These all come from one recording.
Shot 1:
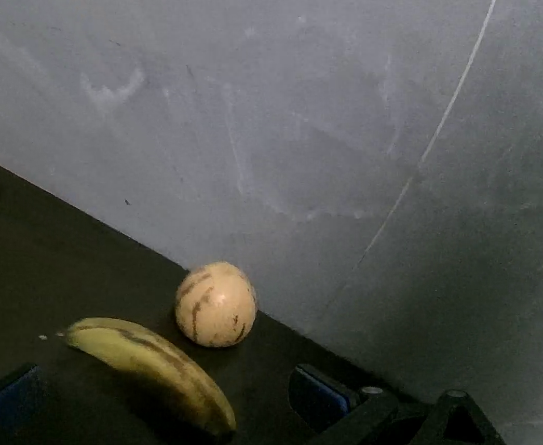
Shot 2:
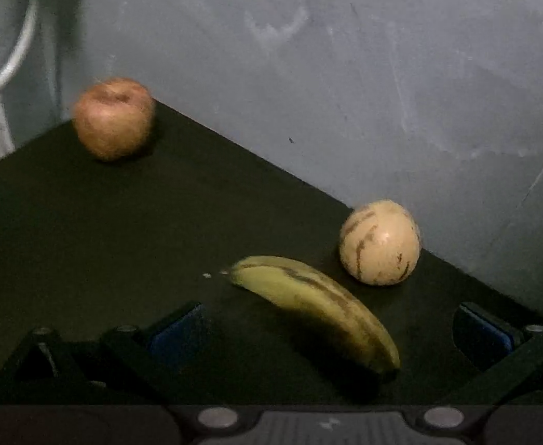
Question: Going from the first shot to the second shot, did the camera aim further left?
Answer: yes

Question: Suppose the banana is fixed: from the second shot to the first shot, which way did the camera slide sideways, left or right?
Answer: right

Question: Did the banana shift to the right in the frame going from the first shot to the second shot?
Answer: yes

